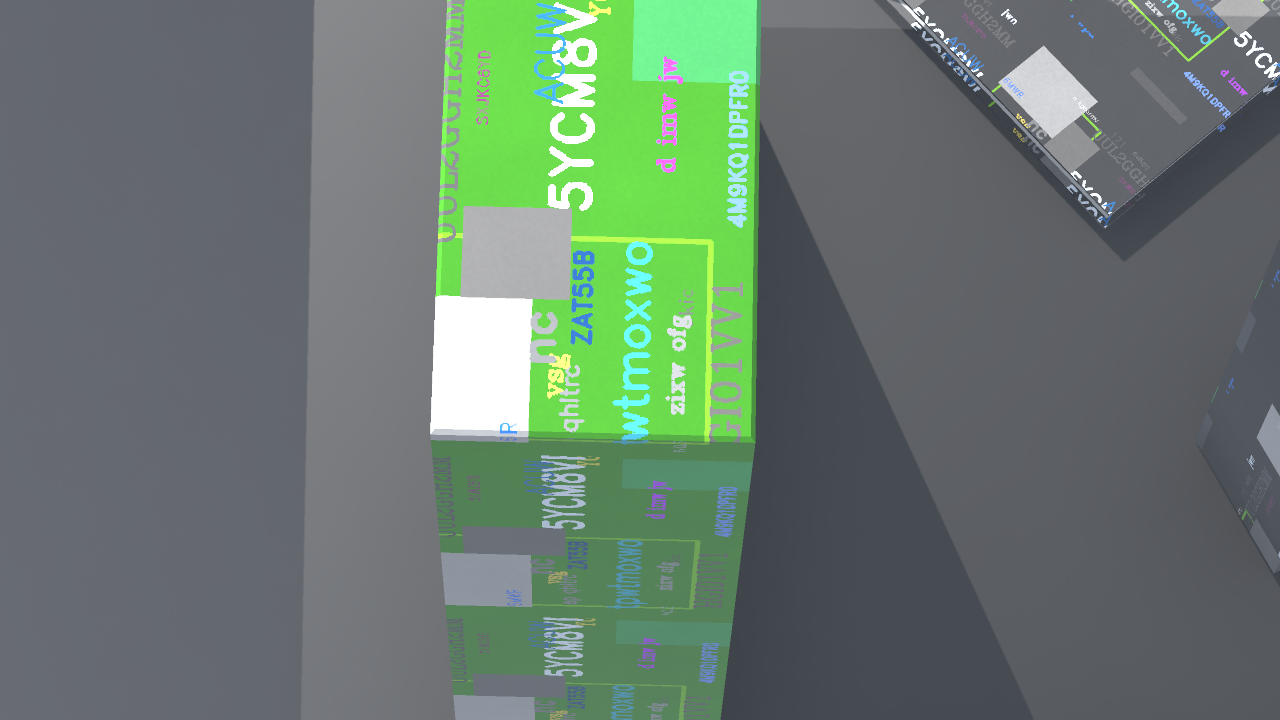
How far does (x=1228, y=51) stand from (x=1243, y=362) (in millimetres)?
116

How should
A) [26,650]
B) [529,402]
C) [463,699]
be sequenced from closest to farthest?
[529,402] < [463,699] < [26,650]

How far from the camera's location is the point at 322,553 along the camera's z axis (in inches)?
41.40

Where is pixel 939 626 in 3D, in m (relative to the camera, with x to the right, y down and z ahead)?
(0.070, 0.063, 1.048)

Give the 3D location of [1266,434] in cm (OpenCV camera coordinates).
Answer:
(14.2, 1.7, 100.9)

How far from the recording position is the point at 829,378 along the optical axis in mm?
1068

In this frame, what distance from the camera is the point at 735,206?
0.77 m

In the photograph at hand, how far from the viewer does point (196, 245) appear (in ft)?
3.53

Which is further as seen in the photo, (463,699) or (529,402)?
(463,699)

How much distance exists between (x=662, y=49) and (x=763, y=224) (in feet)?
0.99

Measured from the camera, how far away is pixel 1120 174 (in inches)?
42.38

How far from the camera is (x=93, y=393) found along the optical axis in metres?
1.06

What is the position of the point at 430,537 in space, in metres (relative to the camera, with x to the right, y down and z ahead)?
(-0.049, 0.042, 1.053)

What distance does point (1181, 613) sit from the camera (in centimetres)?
105.0

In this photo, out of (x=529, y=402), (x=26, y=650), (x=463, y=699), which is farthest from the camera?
(x=26, y=650)

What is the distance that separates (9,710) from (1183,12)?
1.081 feet

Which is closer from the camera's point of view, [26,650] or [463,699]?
[463,699]

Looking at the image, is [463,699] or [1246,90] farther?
[1246,90]

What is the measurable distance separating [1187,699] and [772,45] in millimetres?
191

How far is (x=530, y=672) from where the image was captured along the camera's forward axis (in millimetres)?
898

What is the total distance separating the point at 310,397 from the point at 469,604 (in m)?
0.22

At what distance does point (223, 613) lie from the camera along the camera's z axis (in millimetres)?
1046

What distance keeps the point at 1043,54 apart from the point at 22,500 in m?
0.27
